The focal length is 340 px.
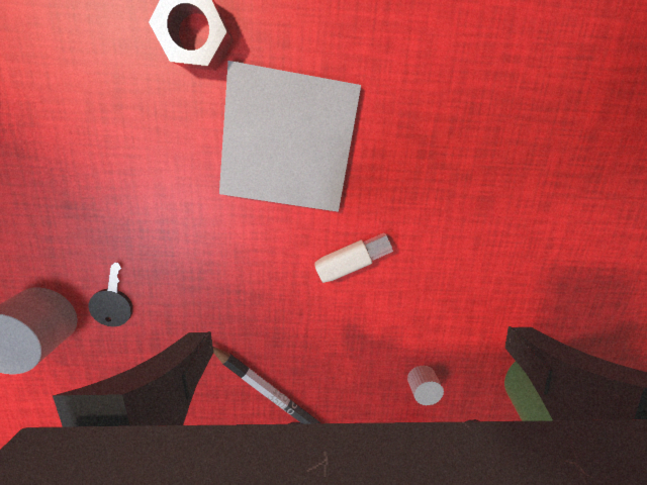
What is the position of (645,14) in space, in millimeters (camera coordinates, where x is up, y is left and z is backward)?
(126, -178, -189)

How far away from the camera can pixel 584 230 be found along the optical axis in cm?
22.9

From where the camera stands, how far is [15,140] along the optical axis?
0.196 metres

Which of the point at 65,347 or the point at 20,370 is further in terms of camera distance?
the point at 65,347

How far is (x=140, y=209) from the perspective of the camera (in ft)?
0.695

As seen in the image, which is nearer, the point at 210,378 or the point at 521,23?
the point at 521,23

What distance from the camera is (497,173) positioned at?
214mm

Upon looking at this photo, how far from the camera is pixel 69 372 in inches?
9.73

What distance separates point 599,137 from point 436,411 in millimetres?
224

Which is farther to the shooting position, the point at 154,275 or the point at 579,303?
the point at 579,303

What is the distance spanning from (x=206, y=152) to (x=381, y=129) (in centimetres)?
10.4

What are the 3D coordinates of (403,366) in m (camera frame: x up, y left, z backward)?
(-0.093, -0.061, -0.258)

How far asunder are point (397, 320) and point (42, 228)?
0.783 ft

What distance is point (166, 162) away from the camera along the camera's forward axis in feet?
0.667

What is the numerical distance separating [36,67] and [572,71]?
298 millimetres

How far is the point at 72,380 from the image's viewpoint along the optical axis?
0.249 metres

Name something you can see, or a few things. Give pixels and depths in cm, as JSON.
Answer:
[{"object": "cylinder", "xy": [32, 327], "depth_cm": 19.9}, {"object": "tile", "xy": [286, 136], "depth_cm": 19.6}, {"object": "plug", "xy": [352, 258], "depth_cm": 21.3}, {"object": "nut", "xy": [170, 32], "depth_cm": 17.0}, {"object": "key", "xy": [111, 302], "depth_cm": 22.7}, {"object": "pencil", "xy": [264, 387], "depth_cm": 24.8}]

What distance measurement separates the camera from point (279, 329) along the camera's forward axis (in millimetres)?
243
